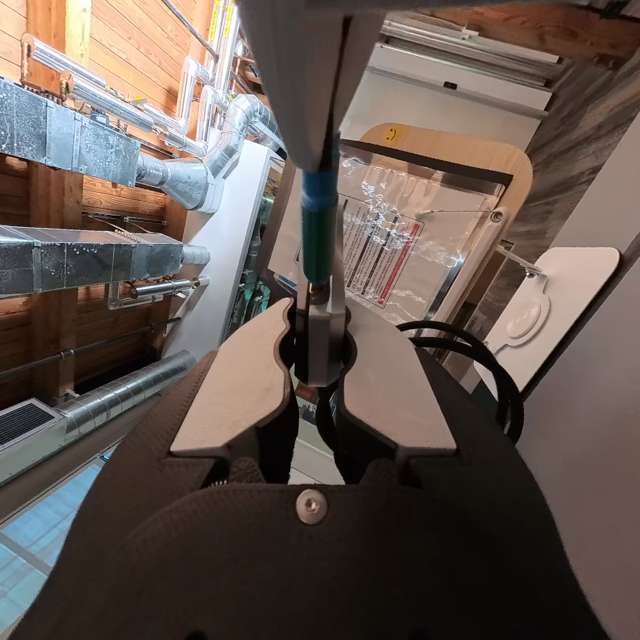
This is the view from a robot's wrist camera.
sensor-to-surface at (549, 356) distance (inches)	13.1
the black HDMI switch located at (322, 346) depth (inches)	3.8
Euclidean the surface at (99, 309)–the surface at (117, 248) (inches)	48.9
